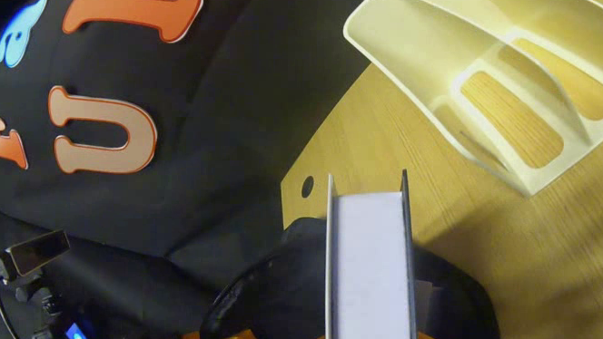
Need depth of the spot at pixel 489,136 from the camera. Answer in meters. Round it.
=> approximately 0.28 m
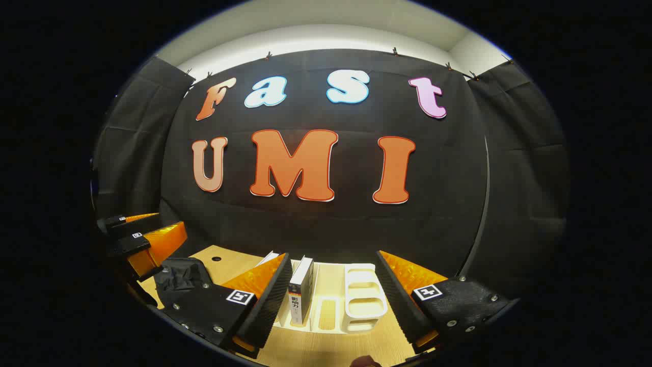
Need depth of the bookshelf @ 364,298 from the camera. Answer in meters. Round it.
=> approximately 0.31 m
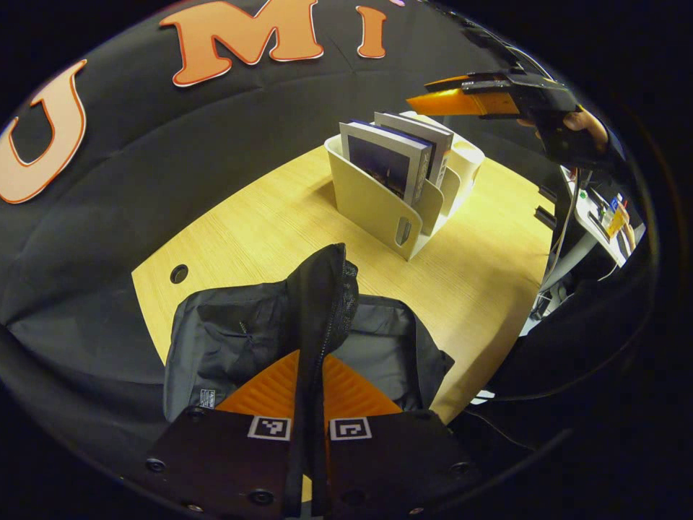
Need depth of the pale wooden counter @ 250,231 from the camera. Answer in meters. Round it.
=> approximately 0.51 m
